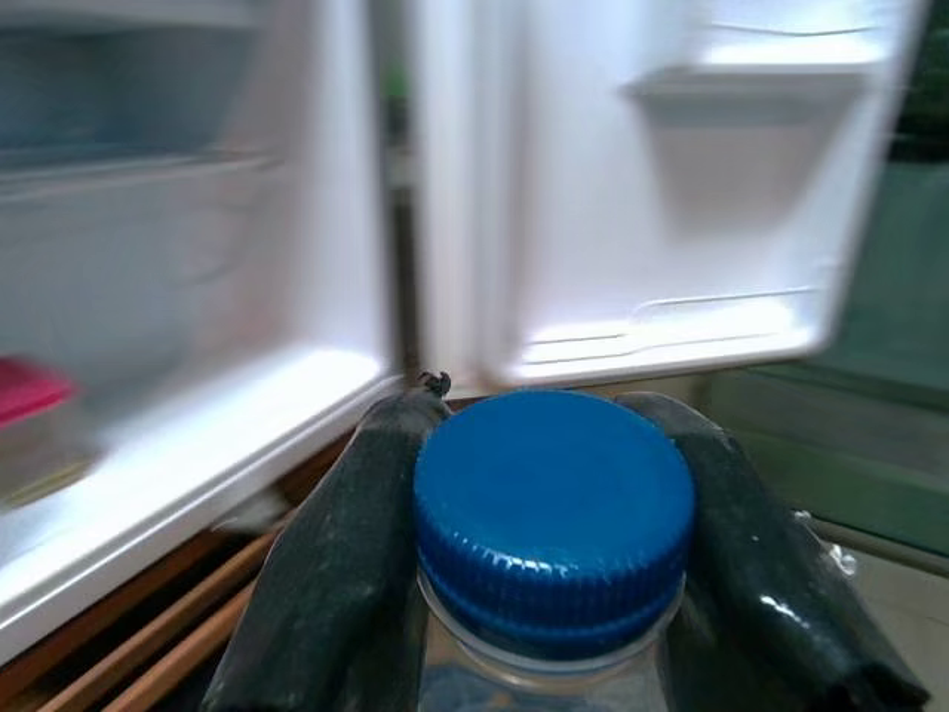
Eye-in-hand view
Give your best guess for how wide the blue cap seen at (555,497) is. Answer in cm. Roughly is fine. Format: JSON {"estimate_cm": 3}
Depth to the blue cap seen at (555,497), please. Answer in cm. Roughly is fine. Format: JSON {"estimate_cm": 6}
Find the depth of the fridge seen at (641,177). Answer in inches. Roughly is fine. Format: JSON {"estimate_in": 19}
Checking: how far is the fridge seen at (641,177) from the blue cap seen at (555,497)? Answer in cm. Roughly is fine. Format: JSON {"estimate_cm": 47}
